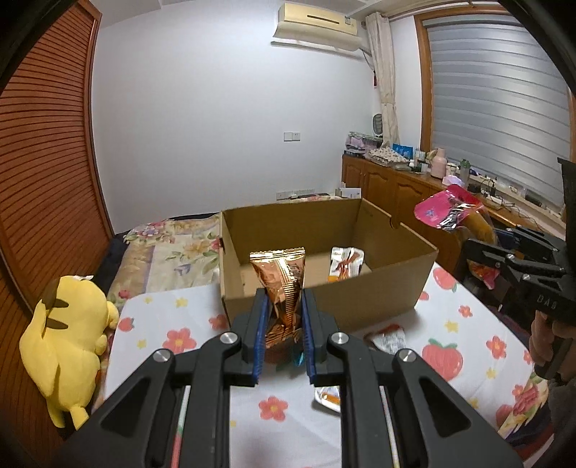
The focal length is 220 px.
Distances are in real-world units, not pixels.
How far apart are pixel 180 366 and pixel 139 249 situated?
108.3cm

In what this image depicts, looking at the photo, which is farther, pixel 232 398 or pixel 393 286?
pixel 393 286

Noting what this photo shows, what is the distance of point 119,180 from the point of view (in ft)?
5.149

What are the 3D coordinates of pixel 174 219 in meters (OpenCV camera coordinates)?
(-0.692, -0.122, 1.248)

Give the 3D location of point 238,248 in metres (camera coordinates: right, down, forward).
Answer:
(-0.096, 0.018, 0.436)

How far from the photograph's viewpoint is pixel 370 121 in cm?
212.5

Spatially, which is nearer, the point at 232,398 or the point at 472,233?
the point at 472,233

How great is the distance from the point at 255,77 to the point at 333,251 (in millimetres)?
1884

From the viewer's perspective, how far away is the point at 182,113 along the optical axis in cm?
153.4

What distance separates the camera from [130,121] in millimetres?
1367

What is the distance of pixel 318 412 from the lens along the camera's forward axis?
19.7 centimetres

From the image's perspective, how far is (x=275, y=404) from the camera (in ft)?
0.682

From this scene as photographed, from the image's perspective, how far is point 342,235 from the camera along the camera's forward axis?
1.610ft

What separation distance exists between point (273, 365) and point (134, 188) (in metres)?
2.083

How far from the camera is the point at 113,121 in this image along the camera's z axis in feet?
4.259

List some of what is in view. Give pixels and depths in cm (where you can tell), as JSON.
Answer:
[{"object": "copper-coloured foil snack packet", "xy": [283, 284], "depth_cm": 11.3}, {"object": "open cardboard box", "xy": [360, 298], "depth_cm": 25.8}, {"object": "yellow plush toy", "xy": [70, 338]}, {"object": "bed", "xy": [169, 245], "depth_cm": 100.5}]

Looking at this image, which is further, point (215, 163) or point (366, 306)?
point (215, 163)

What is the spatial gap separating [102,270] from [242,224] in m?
0.752
